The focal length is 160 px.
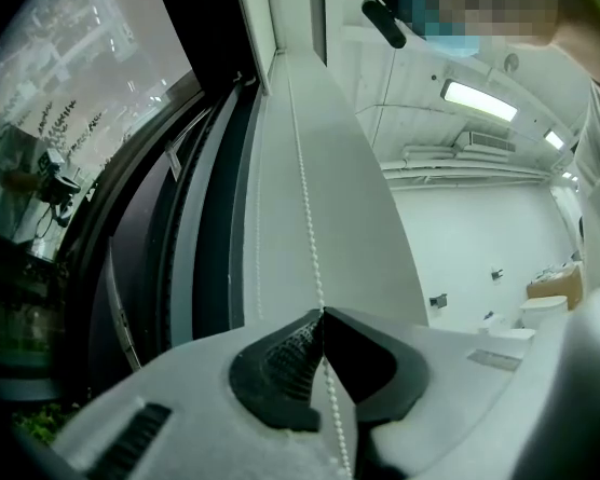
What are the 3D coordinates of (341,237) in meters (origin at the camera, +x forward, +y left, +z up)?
(0.201, -0.052, 0.003)

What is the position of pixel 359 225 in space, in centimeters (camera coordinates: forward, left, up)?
(20.2, -7.8, 1.8)

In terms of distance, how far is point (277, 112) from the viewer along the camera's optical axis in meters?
0.310

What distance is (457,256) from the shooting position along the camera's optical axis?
1.403 m

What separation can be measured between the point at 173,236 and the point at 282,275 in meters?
0.131

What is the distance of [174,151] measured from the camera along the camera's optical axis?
0.786 feet

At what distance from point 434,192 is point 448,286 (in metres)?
1.214

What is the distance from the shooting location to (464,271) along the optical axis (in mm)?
1329

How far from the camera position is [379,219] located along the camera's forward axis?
201 mm

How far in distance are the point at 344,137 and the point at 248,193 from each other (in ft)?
0.648

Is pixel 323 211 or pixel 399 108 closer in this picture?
pixel 323 211

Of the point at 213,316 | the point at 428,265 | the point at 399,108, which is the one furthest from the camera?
the point at 428,265

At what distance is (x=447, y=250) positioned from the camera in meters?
1.449

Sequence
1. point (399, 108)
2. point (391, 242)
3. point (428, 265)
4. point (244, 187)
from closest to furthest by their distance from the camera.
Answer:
point (391, 242), point (244, 187), point (399, 108), point (428, 265)

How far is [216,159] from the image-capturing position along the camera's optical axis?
0.775 feet

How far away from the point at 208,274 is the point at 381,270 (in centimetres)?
20.3

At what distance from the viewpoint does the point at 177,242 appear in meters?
0.149

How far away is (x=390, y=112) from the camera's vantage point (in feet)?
3.664

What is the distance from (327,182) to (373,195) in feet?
0.232

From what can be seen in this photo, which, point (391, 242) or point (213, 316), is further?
point (391, 242)

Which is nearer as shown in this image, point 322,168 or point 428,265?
point 322,168

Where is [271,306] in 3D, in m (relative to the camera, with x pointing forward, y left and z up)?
(0.188, 0.035, -0.080)

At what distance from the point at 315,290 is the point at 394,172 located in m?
1.790
